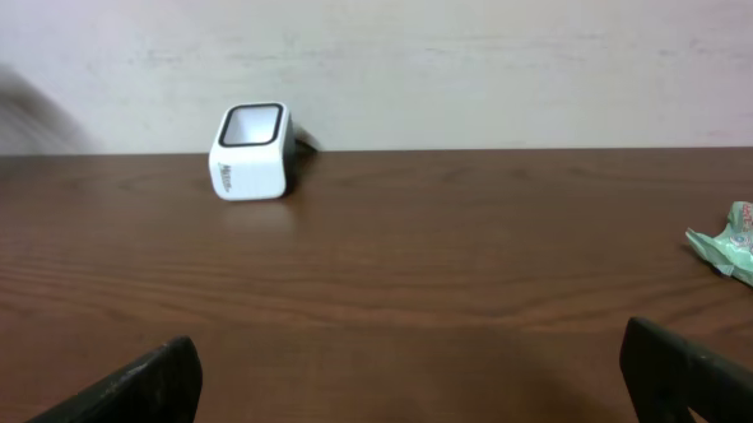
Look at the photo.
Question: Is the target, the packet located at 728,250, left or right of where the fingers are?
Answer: right

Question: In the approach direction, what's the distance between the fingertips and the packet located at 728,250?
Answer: roughly 22.4 cm

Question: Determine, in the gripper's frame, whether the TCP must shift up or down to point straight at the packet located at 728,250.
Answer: down

